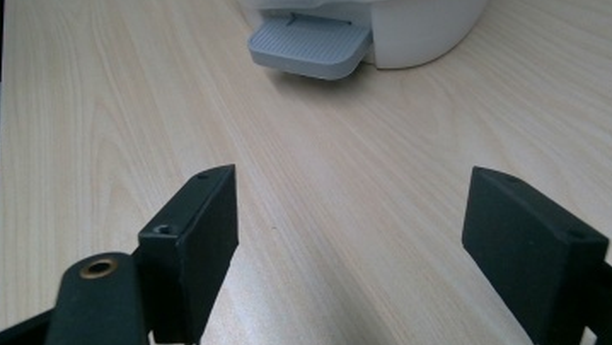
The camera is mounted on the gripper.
The estimated length of the grey foot pedal is 6.7 centimeters.
